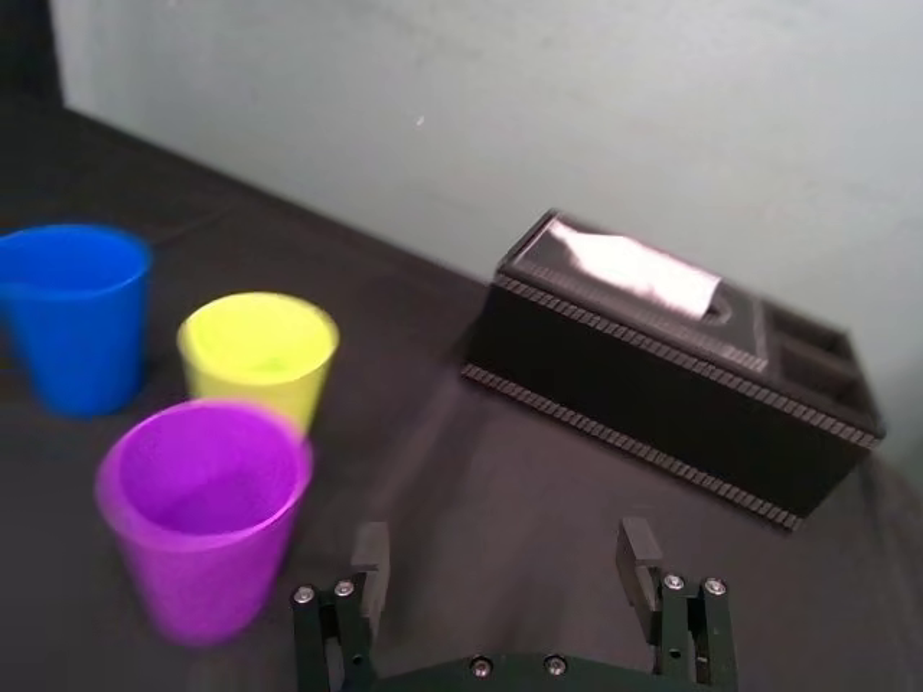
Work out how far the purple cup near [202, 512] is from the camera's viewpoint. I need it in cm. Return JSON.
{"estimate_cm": 24.0}
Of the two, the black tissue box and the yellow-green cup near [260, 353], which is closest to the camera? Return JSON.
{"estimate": "yellow-green cup"}
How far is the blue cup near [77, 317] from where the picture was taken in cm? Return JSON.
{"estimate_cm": 25.3}
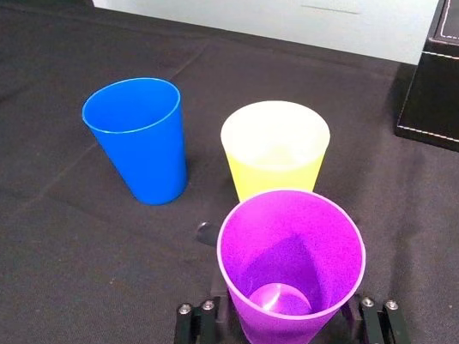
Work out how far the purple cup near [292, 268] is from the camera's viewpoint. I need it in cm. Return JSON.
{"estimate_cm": 19.0}
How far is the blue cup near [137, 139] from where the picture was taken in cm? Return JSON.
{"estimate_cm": 21.1}
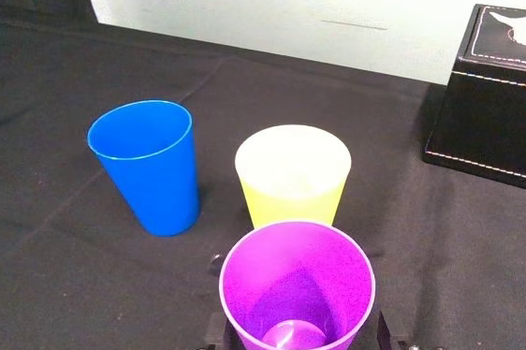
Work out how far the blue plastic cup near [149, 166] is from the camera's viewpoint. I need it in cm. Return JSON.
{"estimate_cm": 21.7}
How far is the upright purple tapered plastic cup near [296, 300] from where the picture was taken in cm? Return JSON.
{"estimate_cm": 20.8}
